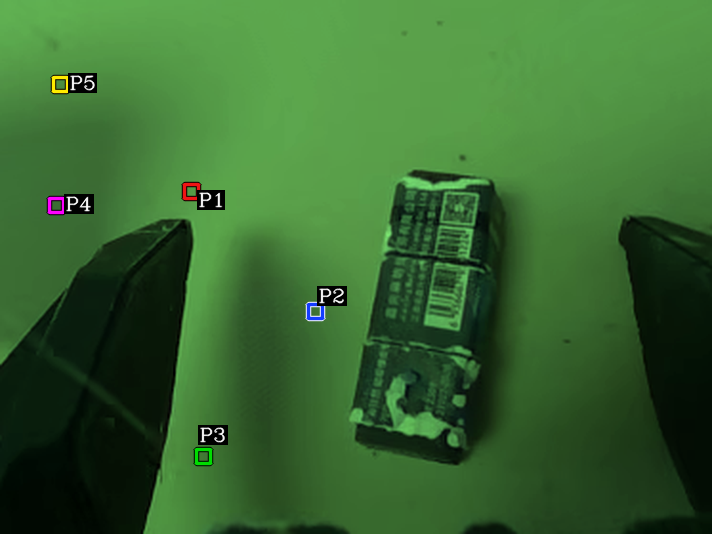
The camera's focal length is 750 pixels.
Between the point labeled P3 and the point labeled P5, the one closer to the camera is the point labeled P3.
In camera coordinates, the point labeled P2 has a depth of 12.9 centimetres.
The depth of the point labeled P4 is 14.8 centimetres.
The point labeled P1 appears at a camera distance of 14.1 centimetres.
